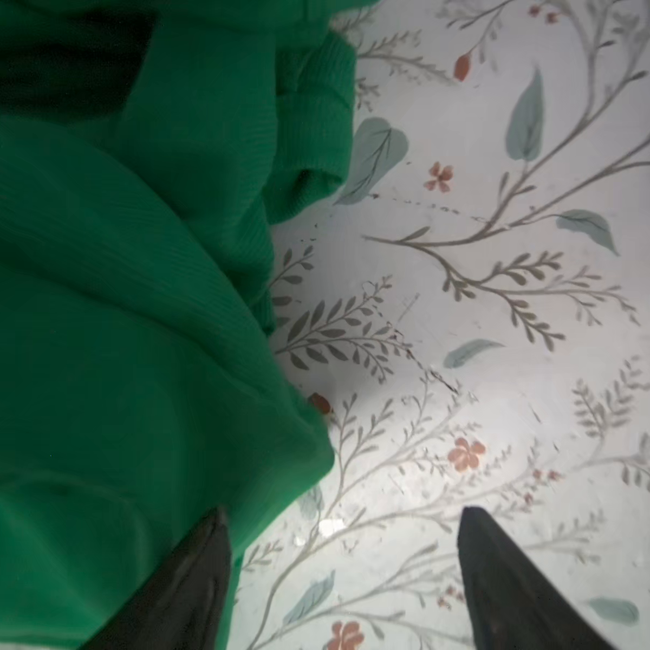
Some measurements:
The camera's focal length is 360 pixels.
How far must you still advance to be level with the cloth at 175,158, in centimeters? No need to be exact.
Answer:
Approximately 4 cm.
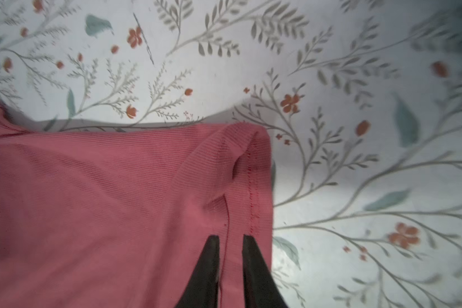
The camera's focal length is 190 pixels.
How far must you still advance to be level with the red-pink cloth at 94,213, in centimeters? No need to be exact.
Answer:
Approximately 7 cm.
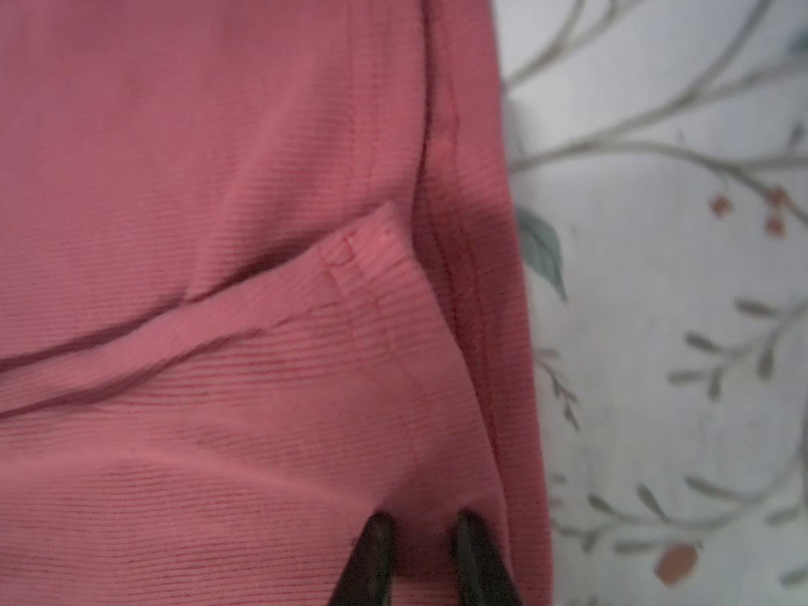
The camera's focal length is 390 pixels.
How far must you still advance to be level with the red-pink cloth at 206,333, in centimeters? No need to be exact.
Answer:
Approximately 2 cm.
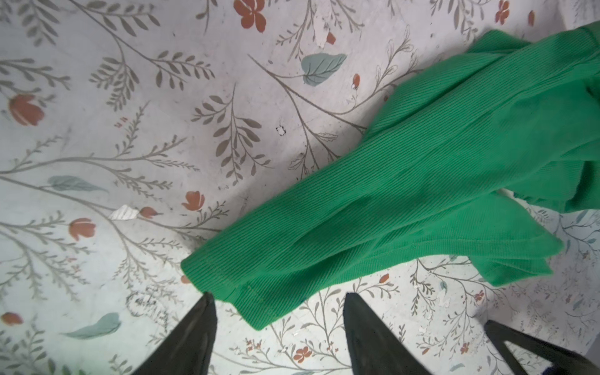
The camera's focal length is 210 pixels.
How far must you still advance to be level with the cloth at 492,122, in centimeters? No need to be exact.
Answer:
Approximately 10 cm.
